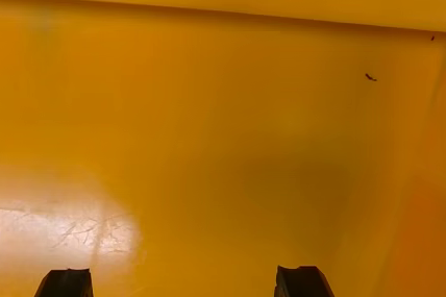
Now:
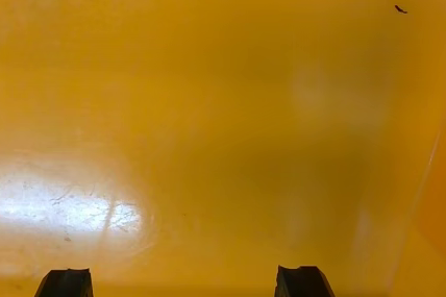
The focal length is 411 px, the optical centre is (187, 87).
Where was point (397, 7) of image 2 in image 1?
[367, 76]
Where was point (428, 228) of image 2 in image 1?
[399, 274]
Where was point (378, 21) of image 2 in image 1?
[350, 87]
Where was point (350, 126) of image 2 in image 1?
[326, 180]
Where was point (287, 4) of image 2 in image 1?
[267, 72]
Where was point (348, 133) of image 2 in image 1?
[324, 186]
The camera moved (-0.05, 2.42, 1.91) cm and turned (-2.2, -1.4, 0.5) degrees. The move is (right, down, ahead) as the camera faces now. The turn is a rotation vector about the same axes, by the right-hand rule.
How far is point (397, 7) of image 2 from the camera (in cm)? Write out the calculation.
Same point in image 1: (367, 76)
Lens distortion: small
Corrected for the turn = (367, 76) rotated by (2.2, 1.4, -0.5) degrees = (379, 58)
Parallax in y = 58 - 7 = 51 px
Pixels from centre = 58 - 87 = -29 px
Depth = (focal length * move down - pixels from centre * move ahead) / parallax = (411 * 2.42 - (-29) * 1.91) / 51 = (994.62 - (-55.39)) / 51 = 1050.01 / 51 = 20.6 cm
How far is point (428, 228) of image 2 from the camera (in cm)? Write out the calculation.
Same point in image 1: (399, 274)
Lens distortion: small
Corrected for the turn = (399, 274) rotated by (2.2, 1.4, -0.5) degrees = (410, 256)
Parallax in y = 256 - 228 = 28 px
Pixels from centre = 256 - 87 = 169 px
Depth = (focal length * move down - pixels from centre * move ahead) / parallax = (411 * 2.42 - 169 * 1.91) / 28 = (994.62 - 322.79) / 28 = 671.83 / 28 = 24.0 cm
